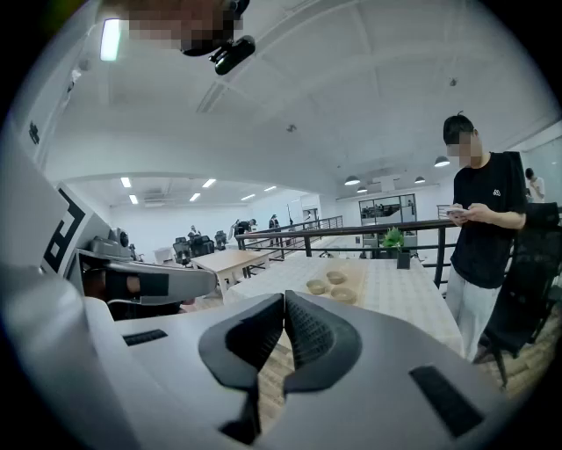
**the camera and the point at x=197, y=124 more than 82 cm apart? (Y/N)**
Y

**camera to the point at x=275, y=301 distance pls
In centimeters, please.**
approx. 9.1 cm

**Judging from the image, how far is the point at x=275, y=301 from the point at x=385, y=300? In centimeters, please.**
approx. 66.9 cm

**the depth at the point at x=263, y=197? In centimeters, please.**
approx. 541.8 cm

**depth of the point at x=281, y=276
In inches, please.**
approx. 38.0 in

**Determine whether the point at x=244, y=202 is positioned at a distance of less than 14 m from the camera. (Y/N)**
Y

